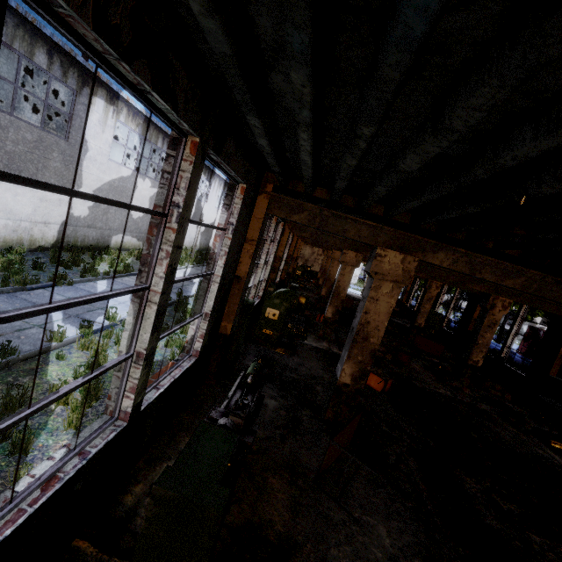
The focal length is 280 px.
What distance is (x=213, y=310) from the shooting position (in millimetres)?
5160

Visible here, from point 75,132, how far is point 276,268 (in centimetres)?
1060

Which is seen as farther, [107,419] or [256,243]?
[256,243]

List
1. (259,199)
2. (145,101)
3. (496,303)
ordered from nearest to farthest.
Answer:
(145,101), (259,199), (496,303)

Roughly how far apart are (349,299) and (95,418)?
64.0 feet

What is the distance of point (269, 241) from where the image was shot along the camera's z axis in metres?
9.07

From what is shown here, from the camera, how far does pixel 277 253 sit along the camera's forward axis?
1180cm

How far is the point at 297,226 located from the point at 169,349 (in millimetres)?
6838

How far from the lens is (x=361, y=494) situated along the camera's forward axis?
4504 mm

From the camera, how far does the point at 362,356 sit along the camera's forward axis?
5812mm

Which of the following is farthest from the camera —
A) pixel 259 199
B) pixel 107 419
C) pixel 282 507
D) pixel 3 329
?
pixel 3 329

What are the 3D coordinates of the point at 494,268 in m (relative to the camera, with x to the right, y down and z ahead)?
(4.10, -0.24, 5.39)

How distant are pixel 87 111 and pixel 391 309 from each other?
15.2m

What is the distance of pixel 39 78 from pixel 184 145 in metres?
16.5

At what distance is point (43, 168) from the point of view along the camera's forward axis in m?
11.4

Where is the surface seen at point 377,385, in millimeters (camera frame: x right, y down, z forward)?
(2943, 3212, 8602)

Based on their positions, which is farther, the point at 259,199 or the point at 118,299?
the point at 118,299

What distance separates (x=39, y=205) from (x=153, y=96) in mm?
13486

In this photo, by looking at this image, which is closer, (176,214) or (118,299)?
(176,214)

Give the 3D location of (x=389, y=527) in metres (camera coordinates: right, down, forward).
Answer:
(1.57, 3.57, 4.08)

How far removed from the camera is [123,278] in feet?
40.1

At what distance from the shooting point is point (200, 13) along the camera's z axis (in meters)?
1.53

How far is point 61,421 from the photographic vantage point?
427cm
